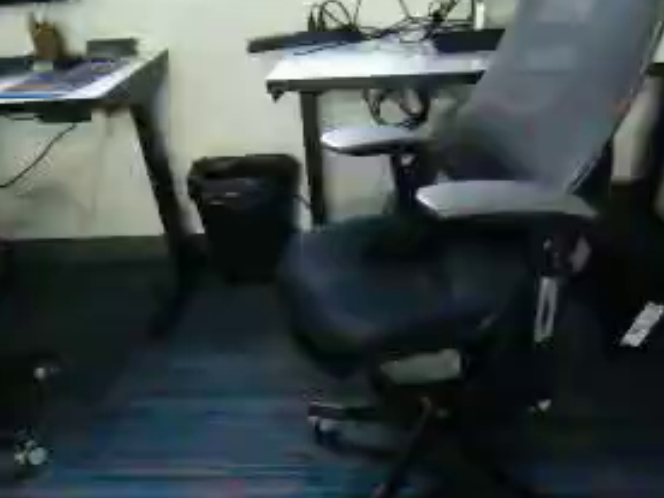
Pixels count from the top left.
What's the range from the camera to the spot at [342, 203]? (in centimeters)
231.9 centimeters.

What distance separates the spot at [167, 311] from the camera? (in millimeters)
2078 millimeters.

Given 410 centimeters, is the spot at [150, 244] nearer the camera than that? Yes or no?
Yes.

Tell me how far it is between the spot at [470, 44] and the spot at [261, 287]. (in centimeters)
104.9 centimeters.

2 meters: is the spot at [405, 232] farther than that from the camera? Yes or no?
No.

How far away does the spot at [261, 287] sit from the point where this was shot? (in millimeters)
2200 millimeters.

